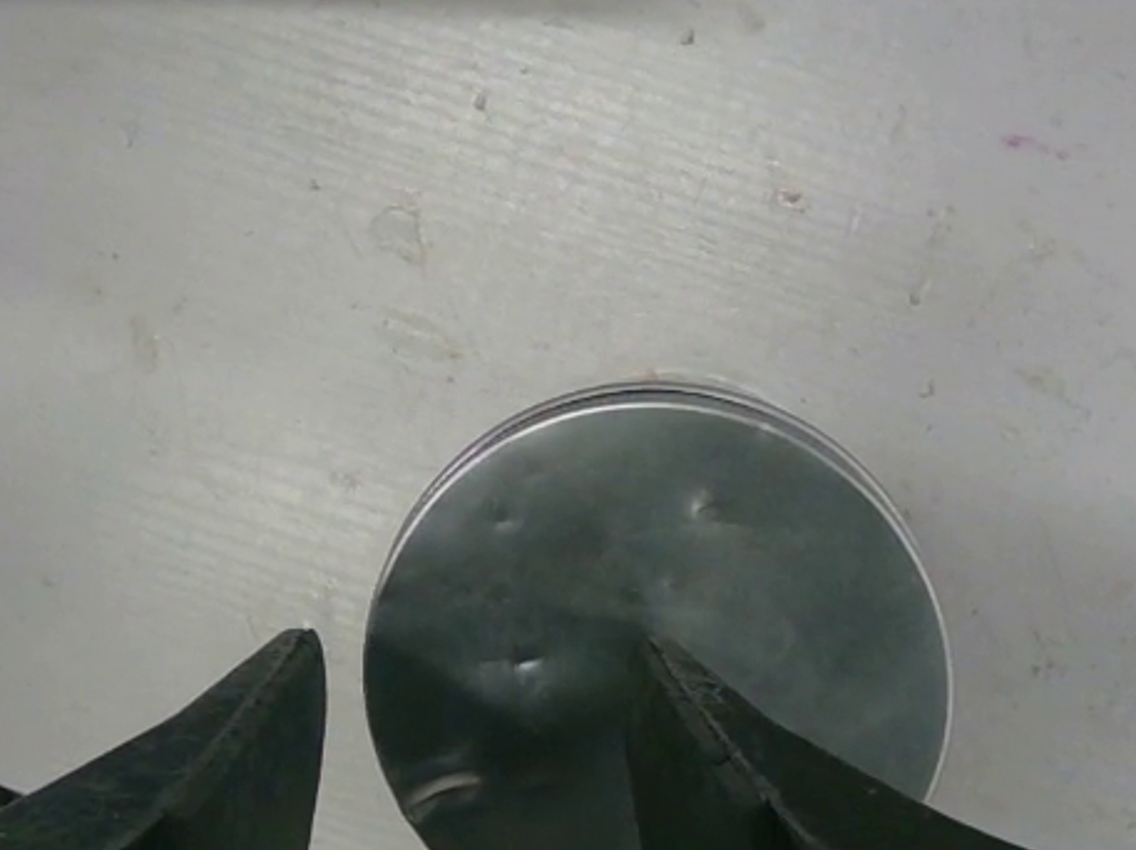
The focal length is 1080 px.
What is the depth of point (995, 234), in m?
0.192
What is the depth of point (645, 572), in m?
0.145
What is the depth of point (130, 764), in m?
0.097
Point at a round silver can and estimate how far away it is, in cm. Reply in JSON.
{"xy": [652, 513], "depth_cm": 14.3}
